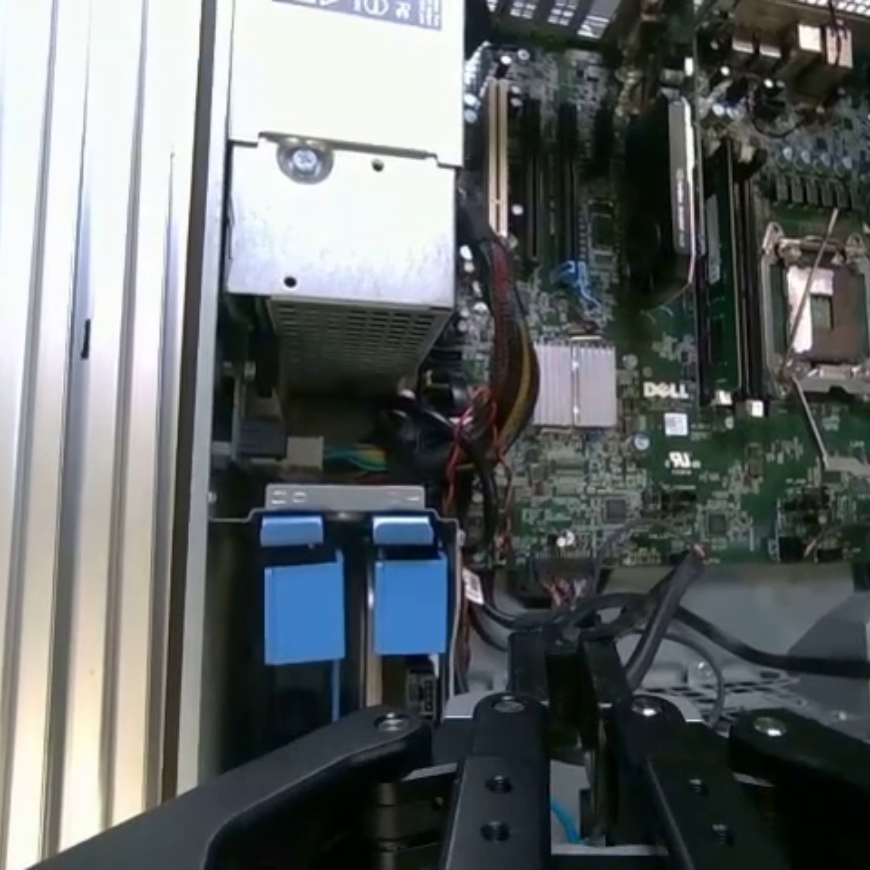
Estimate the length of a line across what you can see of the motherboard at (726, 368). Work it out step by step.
Physical span ≈ 27.2 cm
Edges: (714, 74), (734, 560)
Apparent span = √((734 - 714)² + (560 - 74)²) = 486 px
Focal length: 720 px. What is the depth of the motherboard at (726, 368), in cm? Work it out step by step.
Distance = focal length × physical span / apparent span = 720 × 27.2 / 486 = 40.3 cm
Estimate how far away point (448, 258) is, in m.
0.21
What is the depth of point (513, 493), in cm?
35.3
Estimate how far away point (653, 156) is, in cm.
34.2
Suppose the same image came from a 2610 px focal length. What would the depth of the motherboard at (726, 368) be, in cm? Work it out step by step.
Distance = focal length × physical span / apparent span = 2610 × 27.2 / 486 = 146.1 cm
